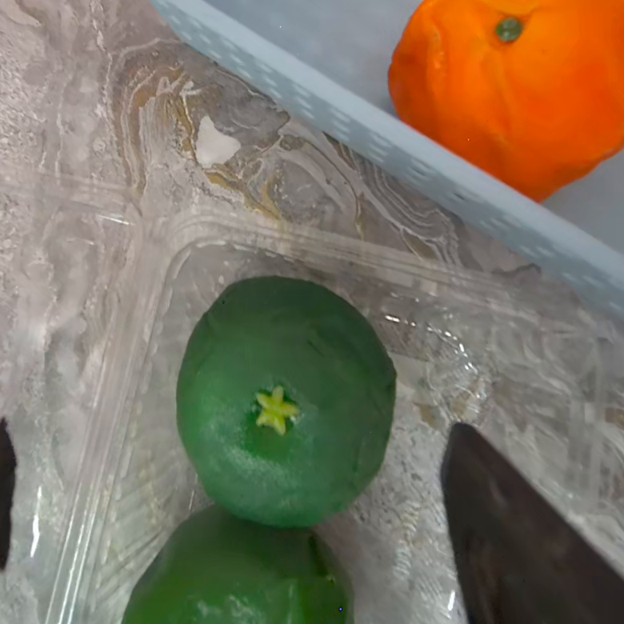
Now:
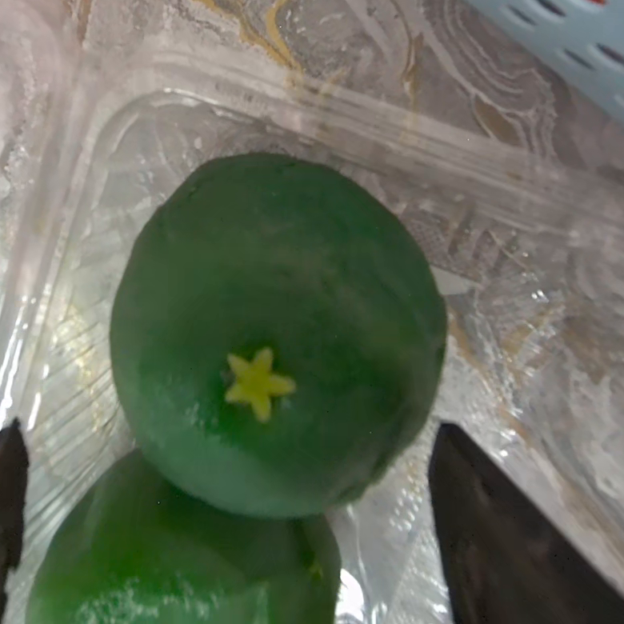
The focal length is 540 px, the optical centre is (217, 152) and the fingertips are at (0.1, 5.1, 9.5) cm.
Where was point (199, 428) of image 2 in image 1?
[241, 449]
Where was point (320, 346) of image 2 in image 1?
[313, 382]
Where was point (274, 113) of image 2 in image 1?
[272, 247]
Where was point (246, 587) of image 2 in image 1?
[280, 582]
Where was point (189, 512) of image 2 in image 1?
[238, 529]
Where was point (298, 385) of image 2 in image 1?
[301, 408]
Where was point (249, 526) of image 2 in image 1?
[280, 540]
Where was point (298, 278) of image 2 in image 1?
[294, 340]
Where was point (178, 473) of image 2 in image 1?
[229, 486]
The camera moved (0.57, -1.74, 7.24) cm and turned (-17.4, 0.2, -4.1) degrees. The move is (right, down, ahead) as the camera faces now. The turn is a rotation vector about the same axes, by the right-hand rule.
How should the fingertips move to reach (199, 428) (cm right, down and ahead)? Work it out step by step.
In image 1: (241, 449)
Lens distortion: small
Corrected for the turn = (241, 449) rotated by (17.4, -0.2, 4.1) degrees = (223, 262)
Shift in y = 262 - 428 = -166 px
Pixels from centre = 262 - 152 = 110 px
Depth = (focal length × move down - pixels from centre × move ahead) / shift = (540 × (-1.74) - 110 × 7.24) / (-166) = (-939.6 - 796.4) / (-166) = -1736 / (-166) = 10.5 cm
Right of the camera ≈ -0.4 cm
Down from the camera ≈ 5.0 cm
From the fingertips = (right, down, depth) - fingertips = (-0.4, 5.0, 10.5) - (0.1, 5.1, 9.5) = (-0.5, -0.1, 1.0) cm
Between the fingers? maybe
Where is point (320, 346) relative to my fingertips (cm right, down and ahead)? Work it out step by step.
In image 1: (313, 382)
Lens distortion: small, but non-square pixels can throw off triangulation
Depth by eye ≈ 9.7 cm
Right of the camera ≈ 1.9 cm
Down from the camera ≈ 3.3 cm
From the fingertips = (right, down, depth) - fingertips = (1.9, 3.3, 9.7) - (0.1, 5.1, 9.5) = (1.8, -1.8, 0.2) cm
Between the fingers? maybe
